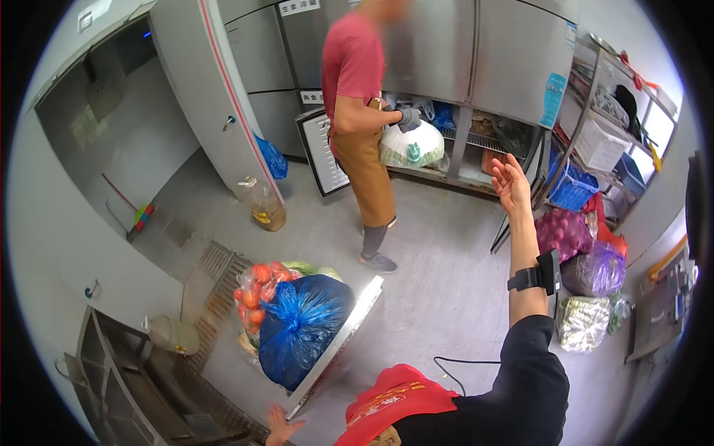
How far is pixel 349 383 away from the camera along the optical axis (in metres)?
1.110

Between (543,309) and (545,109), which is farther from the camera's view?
(545,109)

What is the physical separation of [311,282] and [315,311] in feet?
0.367

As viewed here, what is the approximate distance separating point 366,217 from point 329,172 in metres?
0.670

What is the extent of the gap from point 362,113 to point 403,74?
127.2cm

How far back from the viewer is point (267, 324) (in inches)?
27.14

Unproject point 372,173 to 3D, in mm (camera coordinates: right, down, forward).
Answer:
(71, -156, 955)

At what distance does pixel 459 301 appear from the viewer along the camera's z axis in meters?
1.351

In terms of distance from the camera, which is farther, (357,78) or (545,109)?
(545,109)

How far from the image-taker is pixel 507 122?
1290mm

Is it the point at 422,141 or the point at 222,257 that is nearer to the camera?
the point at 422,141

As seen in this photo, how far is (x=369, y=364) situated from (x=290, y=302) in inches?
32.40

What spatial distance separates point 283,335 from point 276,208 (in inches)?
47.82

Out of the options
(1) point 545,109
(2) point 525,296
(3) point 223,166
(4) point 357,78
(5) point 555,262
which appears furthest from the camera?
(3) point 223,166

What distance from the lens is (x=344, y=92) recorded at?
631 millimetres

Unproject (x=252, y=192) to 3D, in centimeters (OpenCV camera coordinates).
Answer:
(-75.9, -13.0, 155.8)

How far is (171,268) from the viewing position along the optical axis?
187.9 centimetres

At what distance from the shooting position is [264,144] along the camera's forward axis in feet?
5.365

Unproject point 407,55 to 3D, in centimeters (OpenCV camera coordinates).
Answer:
(44.2, -133.4, 160.4)

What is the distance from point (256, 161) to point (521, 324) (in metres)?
1.689

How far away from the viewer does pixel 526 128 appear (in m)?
1.303

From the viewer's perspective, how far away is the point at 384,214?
3.693 feet

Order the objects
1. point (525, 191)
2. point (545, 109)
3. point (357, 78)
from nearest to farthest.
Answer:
point (525, 191), point (357, 78), point (545, 109)
